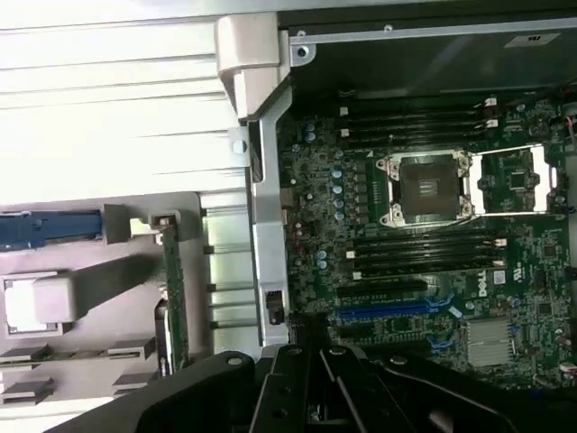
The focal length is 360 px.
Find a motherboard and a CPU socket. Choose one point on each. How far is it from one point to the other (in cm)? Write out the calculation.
Motherboard: pixel (425, 207), depth: about 35.1 cm
CPU socket: pixel (427, 182), depth: about 35.1 cm
Offset across the image: about 2.5 cm
Depth offset = 35.1 - 35.1 = 0.0 cm
Total distance = sqrt(offset across the image^2 + depth offset^2) = sqrt(2.5^2 + 0.0^2) = 2.5 cm
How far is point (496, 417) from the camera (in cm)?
7.7
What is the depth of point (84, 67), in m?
0.364
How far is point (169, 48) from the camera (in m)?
0.362
